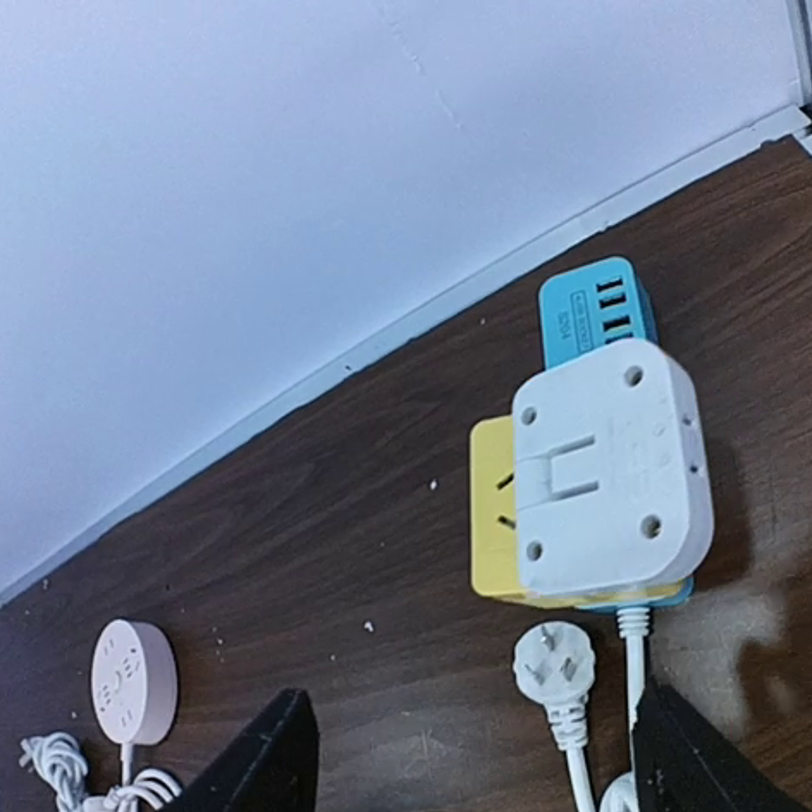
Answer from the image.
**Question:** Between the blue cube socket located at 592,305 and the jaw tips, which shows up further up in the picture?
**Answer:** The blue cube socket located at 592,305.

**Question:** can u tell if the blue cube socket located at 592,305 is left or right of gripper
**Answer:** Right.

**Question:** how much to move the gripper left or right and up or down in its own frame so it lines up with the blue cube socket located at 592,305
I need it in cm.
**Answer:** 5.6 cm right, 2.5 cm up.

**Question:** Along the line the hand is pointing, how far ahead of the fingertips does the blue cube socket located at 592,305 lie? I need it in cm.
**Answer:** 19.8 cm.

